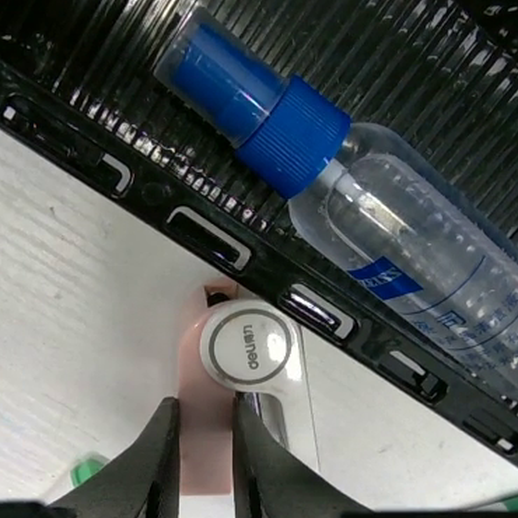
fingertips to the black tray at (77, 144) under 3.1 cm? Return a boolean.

False

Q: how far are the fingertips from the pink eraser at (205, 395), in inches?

The pink eraser at (205, 395) lies roughly 0.3 in from the fingertips.

